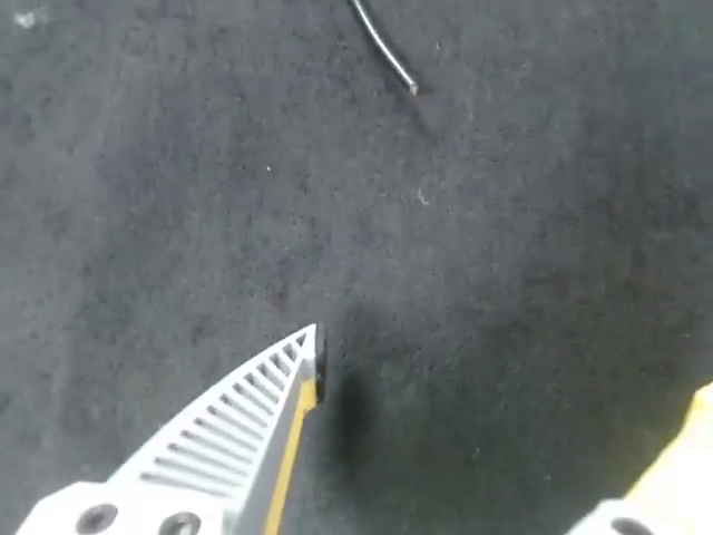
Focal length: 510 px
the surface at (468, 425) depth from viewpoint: 13.7 centimeters
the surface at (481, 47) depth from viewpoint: 15.3 centimeters
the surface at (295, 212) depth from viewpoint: 14.5 centimeters
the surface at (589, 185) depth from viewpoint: 14.7 centimeters
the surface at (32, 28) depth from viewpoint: 15.3 centimeters
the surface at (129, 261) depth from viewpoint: 14.3 centimeters
